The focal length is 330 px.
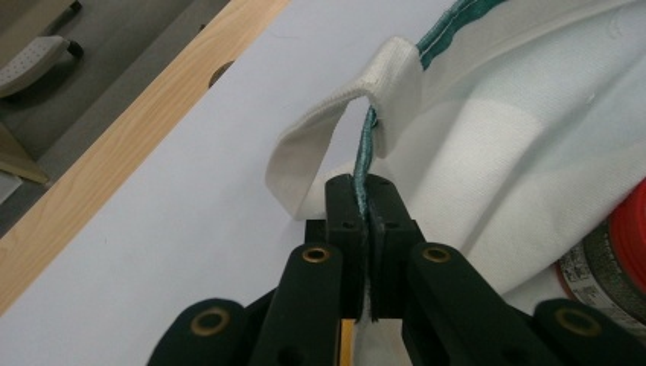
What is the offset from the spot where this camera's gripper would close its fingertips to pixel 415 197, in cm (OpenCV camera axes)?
(3.2, -0.1, 3.5)

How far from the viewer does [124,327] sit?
0.222m

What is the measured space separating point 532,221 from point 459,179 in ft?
0.105

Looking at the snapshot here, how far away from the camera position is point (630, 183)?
120mm

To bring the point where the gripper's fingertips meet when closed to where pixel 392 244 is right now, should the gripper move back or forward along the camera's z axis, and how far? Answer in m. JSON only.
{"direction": "back", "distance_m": 0.034}

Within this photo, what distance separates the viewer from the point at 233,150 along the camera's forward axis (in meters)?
0.256

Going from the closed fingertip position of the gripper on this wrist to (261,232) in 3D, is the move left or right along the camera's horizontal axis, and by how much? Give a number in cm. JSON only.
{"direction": "left", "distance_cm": 5.1}

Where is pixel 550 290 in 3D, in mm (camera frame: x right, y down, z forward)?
(112, 53, 162)

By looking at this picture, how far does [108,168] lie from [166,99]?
3.35 inches

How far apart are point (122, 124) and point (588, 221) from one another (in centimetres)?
37.4

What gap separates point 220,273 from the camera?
0.717 feet

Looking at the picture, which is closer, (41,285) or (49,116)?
(41,285)

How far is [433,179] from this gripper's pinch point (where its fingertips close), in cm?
5.2

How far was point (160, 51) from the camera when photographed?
1.324 metres

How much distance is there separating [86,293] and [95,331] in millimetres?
30

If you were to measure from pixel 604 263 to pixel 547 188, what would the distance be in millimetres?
34

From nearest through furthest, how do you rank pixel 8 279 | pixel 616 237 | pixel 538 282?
pixel 616 237
pixel 538 282
pixel 8 279

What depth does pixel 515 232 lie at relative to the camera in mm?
134

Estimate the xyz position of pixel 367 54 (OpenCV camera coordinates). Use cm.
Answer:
(3.5, -10.1, 25.8)

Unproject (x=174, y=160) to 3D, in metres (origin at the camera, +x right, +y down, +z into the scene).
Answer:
(-0.121, -0.018, 0.267)

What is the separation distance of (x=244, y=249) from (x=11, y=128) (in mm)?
1729

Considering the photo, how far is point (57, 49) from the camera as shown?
4.499 ft

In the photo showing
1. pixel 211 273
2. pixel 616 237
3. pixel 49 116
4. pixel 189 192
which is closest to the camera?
pixel 616 237

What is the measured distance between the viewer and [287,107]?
10.17 inches

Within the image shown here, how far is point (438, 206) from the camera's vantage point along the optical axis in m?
0.141

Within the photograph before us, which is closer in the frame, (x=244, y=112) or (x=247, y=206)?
(x=247, y=206)

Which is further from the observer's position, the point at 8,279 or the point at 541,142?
the point at 8,279
